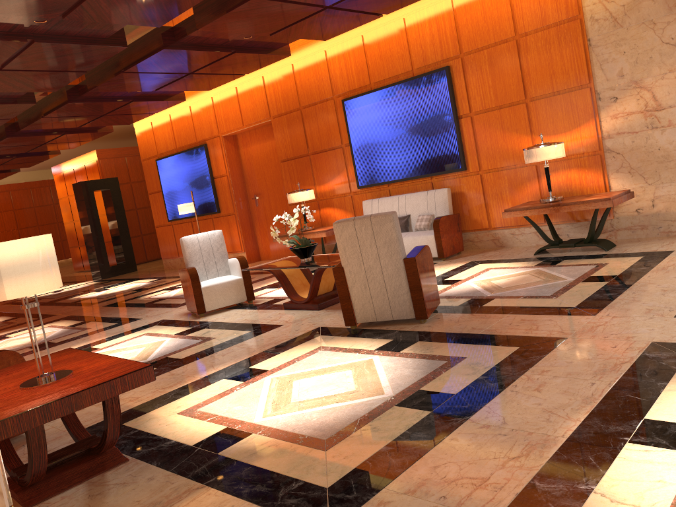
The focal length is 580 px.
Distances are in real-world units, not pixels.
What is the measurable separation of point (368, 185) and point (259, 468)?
6.85 metres

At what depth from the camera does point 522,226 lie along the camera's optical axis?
25.5ft

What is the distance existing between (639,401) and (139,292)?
9.25 m

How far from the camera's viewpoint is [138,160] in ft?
58.1

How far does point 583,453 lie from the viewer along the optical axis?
2368mm

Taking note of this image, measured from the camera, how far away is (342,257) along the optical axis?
4.90m

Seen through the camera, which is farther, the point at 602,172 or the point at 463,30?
the point at 463,30

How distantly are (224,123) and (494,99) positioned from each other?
5.80 metres

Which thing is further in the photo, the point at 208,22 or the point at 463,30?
the point at 463,30

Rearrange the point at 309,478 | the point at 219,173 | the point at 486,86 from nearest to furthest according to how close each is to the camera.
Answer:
1. the point at 309,478
2. the point at 486,86
3. the point at 219,173

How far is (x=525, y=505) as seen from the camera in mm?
2095

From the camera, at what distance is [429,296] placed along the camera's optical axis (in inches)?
193

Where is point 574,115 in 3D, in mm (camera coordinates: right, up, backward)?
(2847, 1378, -7057)

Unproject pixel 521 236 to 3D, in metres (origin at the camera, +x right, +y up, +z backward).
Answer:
(2.46, -0.08, -7.83)

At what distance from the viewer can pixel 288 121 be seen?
1036cm

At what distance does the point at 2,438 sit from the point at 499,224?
666 cm

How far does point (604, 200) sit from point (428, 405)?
403cm

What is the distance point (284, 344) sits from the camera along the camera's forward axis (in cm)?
497

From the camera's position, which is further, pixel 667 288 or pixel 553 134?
pixel 553 134

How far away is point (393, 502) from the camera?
7.44 ft

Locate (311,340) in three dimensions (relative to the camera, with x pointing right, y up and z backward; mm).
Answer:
(-220, -934, -4930)

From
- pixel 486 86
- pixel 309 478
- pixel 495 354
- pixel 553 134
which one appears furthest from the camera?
pixel 486 86

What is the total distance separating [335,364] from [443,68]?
17.2ft
